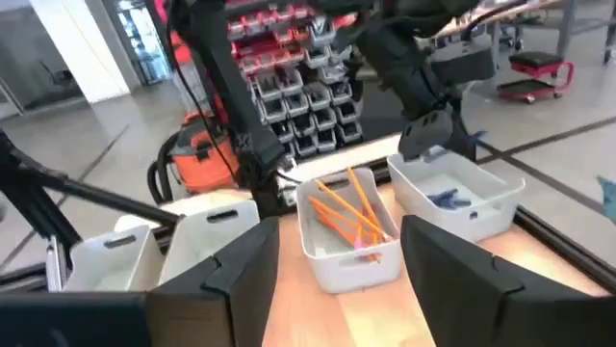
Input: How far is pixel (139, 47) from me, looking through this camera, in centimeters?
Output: approx. 495 centimeters
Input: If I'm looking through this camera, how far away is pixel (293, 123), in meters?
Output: approx. 2.18 meters
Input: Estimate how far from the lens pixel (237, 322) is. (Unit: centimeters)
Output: approx. 6 centimeters
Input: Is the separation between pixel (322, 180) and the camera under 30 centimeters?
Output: no
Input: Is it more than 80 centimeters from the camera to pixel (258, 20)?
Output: yes
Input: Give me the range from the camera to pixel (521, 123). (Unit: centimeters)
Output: approx. 233 centimeters
